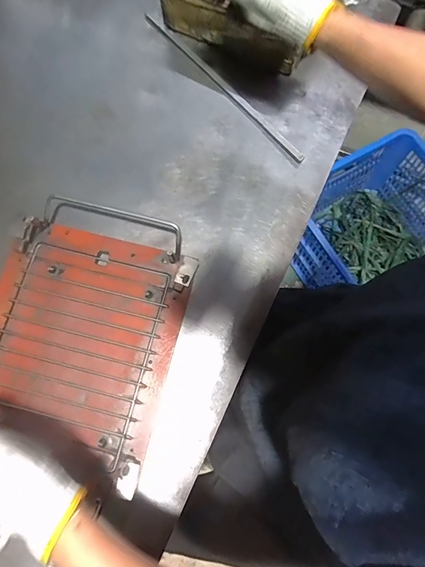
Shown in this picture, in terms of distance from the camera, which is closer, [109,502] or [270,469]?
[109,502]

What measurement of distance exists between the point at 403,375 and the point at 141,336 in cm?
30.0

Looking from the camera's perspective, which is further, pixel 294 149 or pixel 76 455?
pixel 294 149

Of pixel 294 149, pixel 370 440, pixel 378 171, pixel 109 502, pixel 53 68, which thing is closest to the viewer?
pixel 370 440

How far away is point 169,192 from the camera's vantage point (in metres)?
0.515

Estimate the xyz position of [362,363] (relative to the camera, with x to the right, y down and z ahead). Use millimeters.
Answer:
(123, 65, 301)

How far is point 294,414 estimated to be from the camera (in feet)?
1.188

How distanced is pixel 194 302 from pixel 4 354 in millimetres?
242

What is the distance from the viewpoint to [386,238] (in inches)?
45.77

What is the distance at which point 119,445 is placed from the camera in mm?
429

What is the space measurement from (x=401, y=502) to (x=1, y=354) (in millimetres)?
439

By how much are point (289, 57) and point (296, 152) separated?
0.140m

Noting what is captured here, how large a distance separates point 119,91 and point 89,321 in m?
0.360

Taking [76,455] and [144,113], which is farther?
[144,113]

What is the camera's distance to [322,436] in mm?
292

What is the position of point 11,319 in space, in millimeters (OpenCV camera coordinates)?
(-252, 46, 463)

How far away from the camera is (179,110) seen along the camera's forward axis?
0.559 meters

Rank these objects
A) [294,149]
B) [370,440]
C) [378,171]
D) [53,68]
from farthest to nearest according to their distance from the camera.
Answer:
1. [378,171]
2. [53,68]
3. [294,149]
4. [370,440]

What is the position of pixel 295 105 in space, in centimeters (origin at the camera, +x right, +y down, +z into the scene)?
(12.4, -26.6, 55.3)

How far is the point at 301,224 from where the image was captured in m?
0.516

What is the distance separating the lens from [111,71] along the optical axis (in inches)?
22.88

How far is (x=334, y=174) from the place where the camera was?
1059 mm

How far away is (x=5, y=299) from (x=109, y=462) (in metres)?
0.240
